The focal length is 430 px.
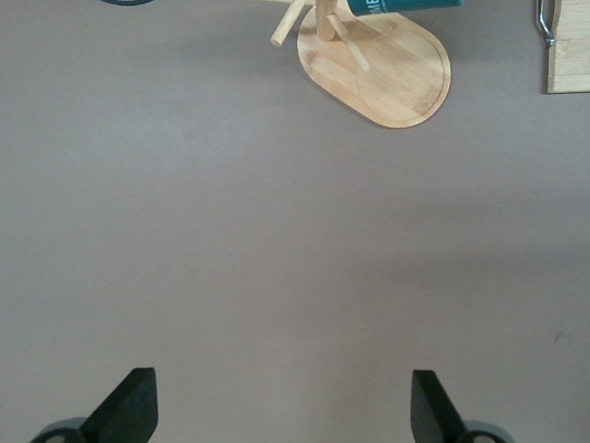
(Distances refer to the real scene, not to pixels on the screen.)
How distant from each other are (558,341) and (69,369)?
764 mm

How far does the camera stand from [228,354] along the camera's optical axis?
67.2 cm

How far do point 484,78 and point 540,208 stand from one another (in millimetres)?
203

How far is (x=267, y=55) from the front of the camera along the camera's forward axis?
607mm

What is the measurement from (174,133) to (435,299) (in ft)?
1.487

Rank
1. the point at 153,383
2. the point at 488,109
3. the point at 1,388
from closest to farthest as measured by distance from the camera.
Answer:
1. the point at 153,383
2. the point at 488,109
3. the point at 1,388

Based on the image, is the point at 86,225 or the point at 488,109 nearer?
the point at 488,109

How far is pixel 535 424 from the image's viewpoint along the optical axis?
2.169 feet

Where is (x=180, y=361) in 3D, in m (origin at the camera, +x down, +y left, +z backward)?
(0.220, 0.179, -0.679)

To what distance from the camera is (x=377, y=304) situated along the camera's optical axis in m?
0.648

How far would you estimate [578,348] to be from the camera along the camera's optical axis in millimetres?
640

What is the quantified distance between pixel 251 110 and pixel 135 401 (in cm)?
52.9

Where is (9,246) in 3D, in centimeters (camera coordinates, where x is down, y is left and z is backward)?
(3.9, 43.2, -66.6)

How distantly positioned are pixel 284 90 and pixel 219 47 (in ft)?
0.349

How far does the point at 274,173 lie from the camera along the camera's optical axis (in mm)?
629

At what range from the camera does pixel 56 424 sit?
0.705 meters

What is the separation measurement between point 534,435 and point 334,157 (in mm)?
544

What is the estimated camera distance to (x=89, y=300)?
672 millimetres

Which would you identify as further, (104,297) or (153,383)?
(104,297)

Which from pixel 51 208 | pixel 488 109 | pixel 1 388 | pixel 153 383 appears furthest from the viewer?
pixel 1 388

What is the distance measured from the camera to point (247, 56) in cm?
60.8

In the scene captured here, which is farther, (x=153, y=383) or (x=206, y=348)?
(x=206, y=348)

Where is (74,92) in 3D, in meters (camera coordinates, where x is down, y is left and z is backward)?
(-0.183, 0.314, -0.628)
